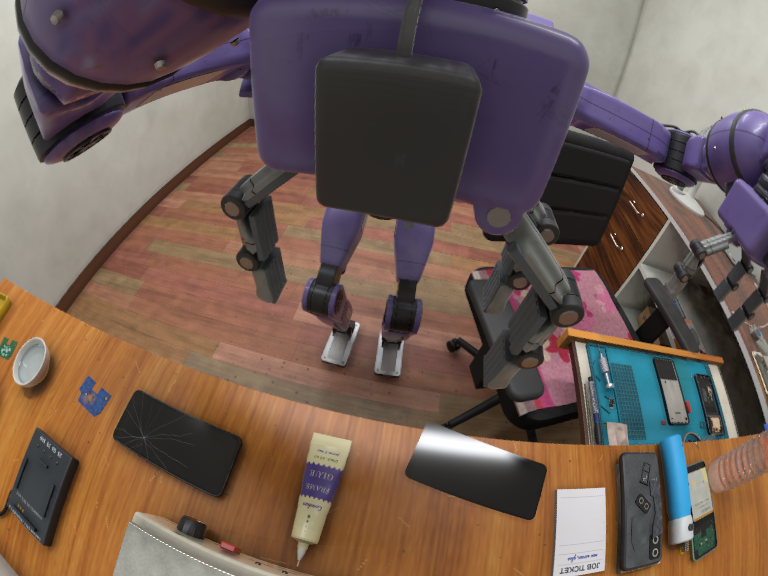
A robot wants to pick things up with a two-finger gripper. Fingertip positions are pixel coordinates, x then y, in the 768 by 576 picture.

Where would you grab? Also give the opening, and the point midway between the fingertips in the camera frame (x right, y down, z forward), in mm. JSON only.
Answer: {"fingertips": [[159, 475], [189, 409]], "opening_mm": 90, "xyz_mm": [-240, 175, 295]}

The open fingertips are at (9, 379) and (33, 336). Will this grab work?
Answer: No

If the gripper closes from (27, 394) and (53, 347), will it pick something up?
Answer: Yes

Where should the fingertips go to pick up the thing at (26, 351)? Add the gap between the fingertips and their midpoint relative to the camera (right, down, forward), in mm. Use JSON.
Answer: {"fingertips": [[25, 391], [51, 346]], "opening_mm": 90, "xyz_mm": [-535, 126, 298]}

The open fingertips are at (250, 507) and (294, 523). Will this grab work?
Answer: No

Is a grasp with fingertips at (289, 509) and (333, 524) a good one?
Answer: Yes

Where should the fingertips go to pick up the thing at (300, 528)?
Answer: [[289, 488], [342, 504]]

